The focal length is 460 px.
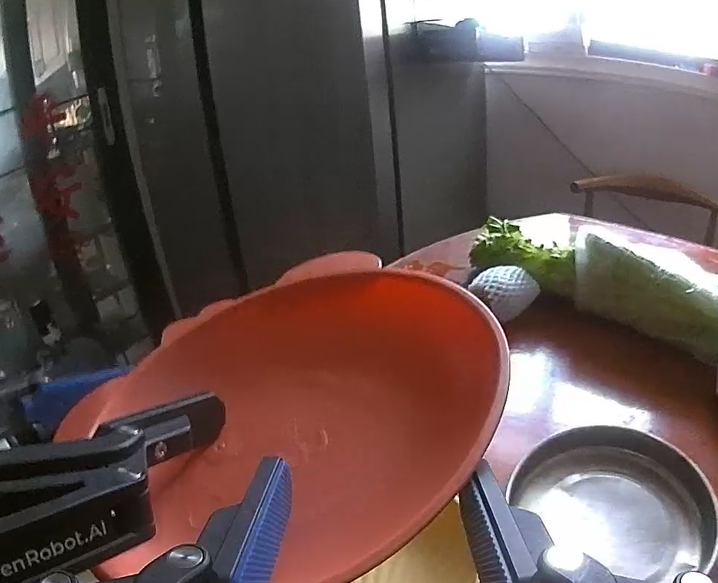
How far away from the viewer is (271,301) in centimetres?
19.1

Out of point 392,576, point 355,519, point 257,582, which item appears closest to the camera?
point 257,582

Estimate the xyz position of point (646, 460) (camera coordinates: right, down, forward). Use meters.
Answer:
(0.192, 0.107, 0.246)

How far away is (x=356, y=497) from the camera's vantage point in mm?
123

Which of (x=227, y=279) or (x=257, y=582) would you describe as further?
(x=227, y=279)

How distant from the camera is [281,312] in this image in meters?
0.189

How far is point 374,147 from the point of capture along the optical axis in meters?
0.870

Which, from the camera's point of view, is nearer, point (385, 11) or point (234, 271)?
point (385, 11)

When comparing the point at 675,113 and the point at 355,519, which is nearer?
the point at 355,519

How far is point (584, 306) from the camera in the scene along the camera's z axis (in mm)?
408

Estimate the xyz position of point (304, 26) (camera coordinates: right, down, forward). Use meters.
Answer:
(-0.114, -0.545, 0.820)

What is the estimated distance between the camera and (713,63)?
2.994 ft

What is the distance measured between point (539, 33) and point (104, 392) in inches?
57.01

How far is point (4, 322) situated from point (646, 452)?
1.566 m

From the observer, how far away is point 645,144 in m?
1.092

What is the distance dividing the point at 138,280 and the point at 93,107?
0.684 metres

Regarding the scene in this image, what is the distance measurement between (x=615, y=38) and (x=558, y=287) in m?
1.172

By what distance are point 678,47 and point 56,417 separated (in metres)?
1.564

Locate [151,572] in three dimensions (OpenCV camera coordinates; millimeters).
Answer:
(-39, 49, 65)

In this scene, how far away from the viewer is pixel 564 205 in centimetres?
130.2

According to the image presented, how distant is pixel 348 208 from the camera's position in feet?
3.158

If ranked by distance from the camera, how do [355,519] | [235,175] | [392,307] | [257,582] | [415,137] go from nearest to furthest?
[257,582] → [355,519] → [392,307] → [415,137] → [235,175]

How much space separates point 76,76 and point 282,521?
5.394 feet
